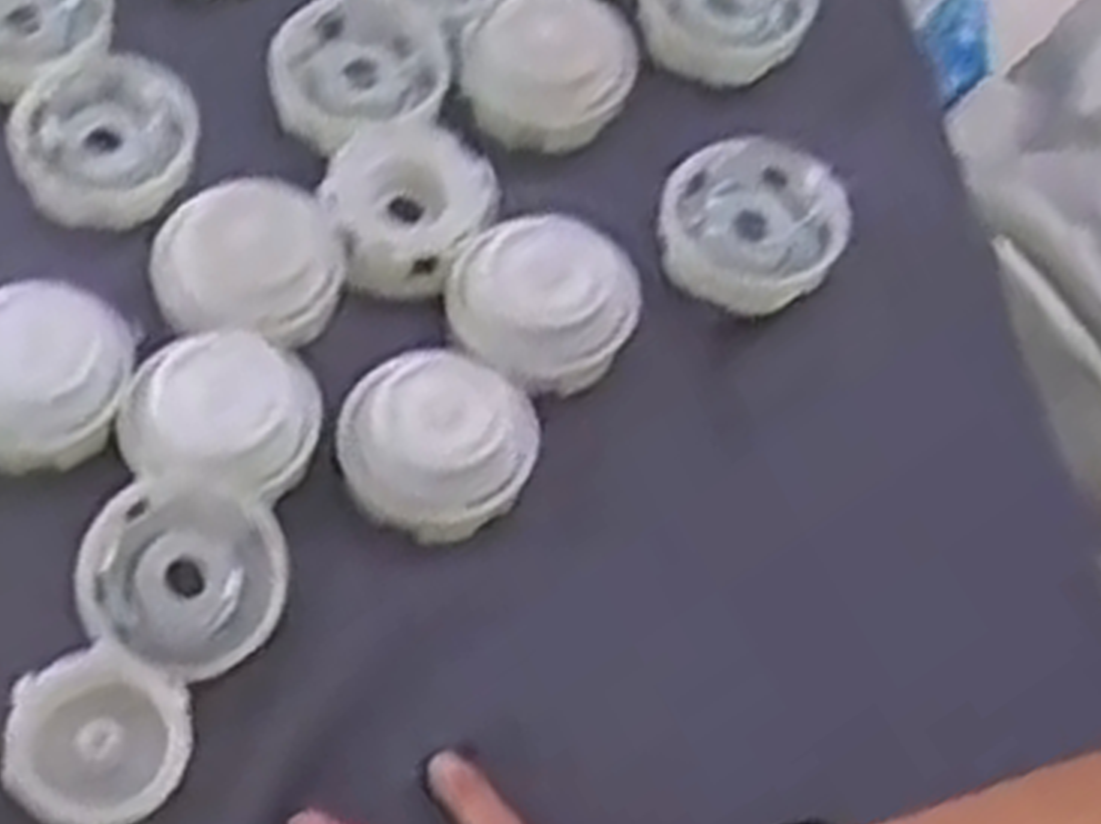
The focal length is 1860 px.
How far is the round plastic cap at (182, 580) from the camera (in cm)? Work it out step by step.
Endpoints: (73, 580), (289, 579)
True size ≈ 6.5 cm
Size in pixels = sqrt((289 - 73)^2 + (580 - 579)^2) = 216 px
Distance = focal length * true size / size in pixels = 1860 * 6.5 / 216 = 56.0 cm
